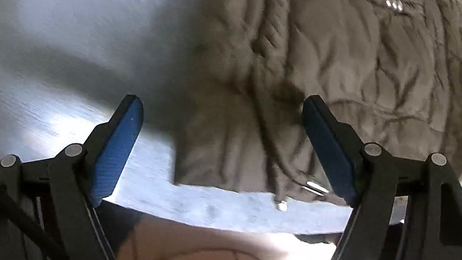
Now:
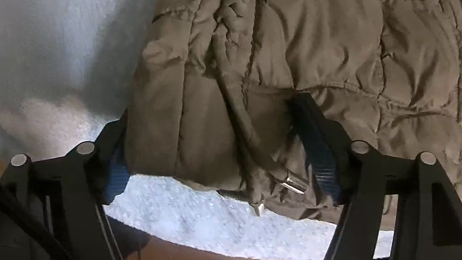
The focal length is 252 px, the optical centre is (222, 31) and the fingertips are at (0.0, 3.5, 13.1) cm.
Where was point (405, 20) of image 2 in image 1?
[396, 39]
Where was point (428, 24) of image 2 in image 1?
[413, 40]
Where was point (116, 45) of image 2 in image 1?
[152, 61]
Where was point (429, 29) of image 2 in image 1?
[414, 45]
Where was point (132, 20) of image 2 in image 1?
[168, 37]
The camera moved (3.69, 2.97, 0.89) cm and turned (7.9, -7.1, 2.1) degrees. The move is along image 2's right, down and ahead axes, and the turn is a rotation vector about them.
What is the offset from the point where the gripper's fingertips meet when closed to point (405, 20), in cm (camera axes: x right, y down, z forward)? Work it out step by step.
Match in image 1: (396, 39)
Lens distortion: large, but it mostly cancels out here
Corrected for the turn = (396, 39) rotated by (-7.9, 7.1, -2.1) degrees = (450, 69)
Parallax in y = 69 - 20 = 49 px
Pixels from centre = 69 - 31 = 38 px
Depth = (focal length * move down - pixels from centre * move ahead) / parallax = (252 * 2.97 - 38 * 0.89) / 49 = (748.44 - 33.82) / 49 = 714.62 / 49 = 14.6 cm
Right of the camera ≈ 13.2 cm
Down from the camera ≈ -0.8 cm
Offset = (right, down, depth) - fingertips = (13.2, -0.8, 14.6) - (0.0, 3.5, 13.1) = (13.2, -4.3, 1.5) cm
Between the fingers? no
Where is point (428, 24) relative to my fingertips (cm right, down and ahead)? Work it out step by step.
Match in image 1: (413, 40)
Lens distortion: too large to triangulate
Depth ≈ 14.3 cm
Right of the camera ≈ 15.6 cm
Down from the camera ≈ -0.5 cm
Offset = (right, down, depth) - fingertips = (15.6, -0.5, 14.3) - (0.0, 3.5, 13.1) = (15.6, -4.0, 1.2) cm
Between the fingers? no
